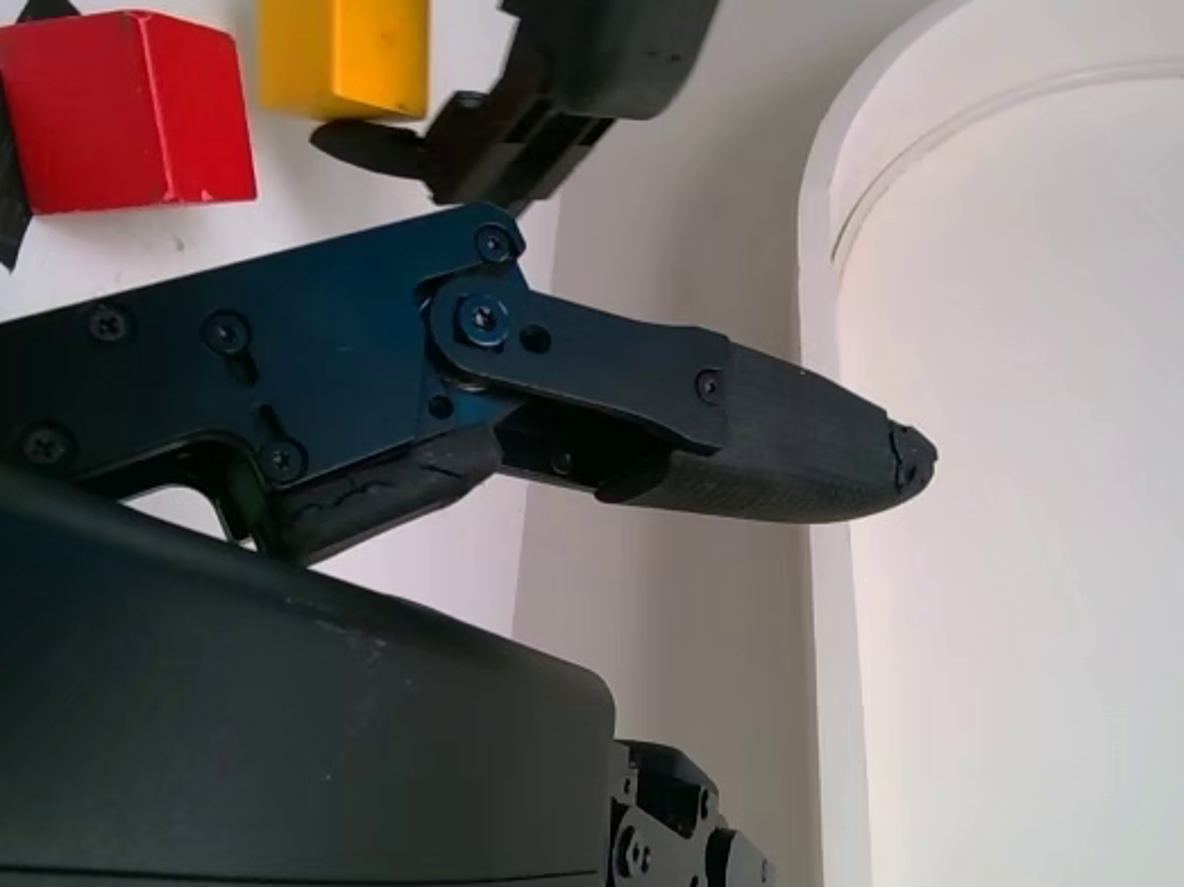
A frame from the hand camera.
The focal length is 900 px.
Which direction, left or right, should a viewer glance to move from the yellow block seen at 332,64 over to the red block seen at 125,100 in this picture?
left

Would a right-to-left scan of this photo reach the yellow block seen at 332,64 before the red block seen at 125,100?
yes

